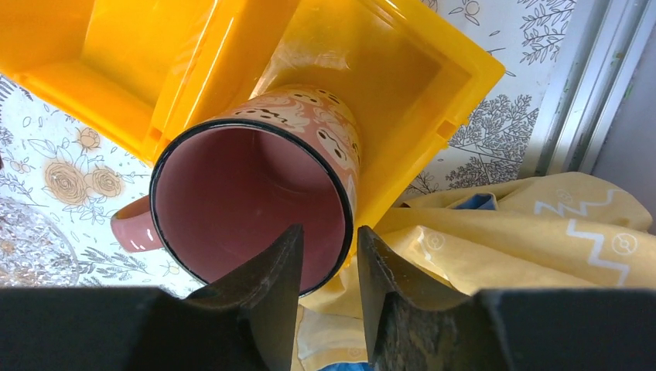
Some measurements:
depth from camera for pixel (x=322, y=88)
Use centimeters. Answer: 22.4 centimeters
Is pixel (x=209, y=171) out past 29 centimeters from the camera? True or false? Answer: False
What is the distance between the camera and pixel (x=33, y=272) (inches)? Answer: 13.7 inches
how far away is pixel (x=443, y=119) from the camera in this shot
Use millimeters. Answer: 153 millimeters
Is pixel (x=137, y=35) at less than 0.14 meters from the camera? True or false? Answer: False
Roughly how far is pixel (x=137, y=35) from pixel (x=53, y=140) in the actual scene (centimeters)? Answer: 12.8 centimeters
